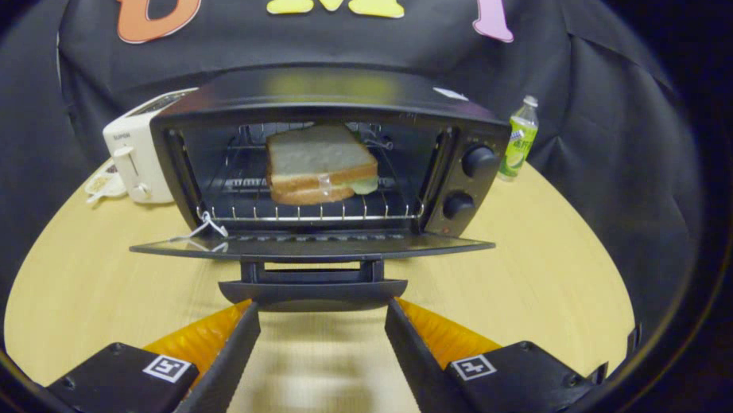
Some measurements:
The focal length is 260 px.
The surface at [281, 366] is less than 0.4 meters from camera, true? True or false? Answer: True.
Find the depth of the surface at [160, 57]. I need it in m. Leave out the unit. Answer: 0.363
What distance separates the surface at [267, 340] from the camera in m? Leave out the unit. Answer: 0.192
